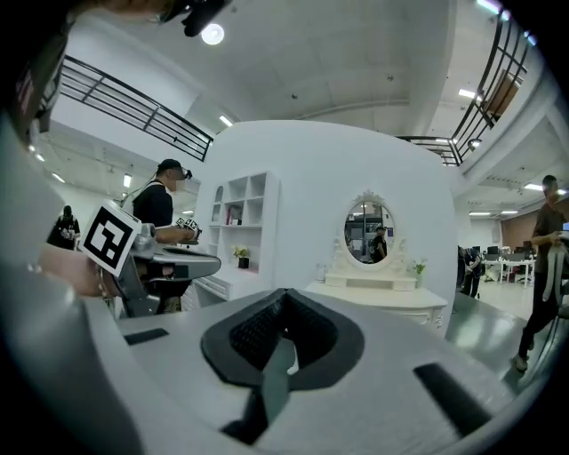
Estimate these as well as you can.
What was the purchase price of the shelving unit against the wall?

The photo does not show a price, so it is not possible to tell what the shelving unit cost.

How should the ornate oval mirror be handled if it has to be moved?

It should be lifted with both hands by its frame and kept upright, as the glass may break.

I'd like the distance from the camera to the surface at (189, 189). No need to be exact.

Approximately 2.8 meters.

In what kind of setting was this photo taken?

It was taken indoors, in a large, bright space with white walls, a high ceiling and railings on an upper level.

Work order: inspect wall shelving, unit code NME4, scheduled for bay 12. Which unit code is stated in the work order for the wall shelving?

The unit code stated in the work order is NME4.

How far off is the surface at (219, 193) from whoever took this picture? No need to be exact.

That's 1.8 meters.

Tell me the distance from the camera to the dressing table near (383, 298). No need to be exact.

Maybe 0.7 meters.

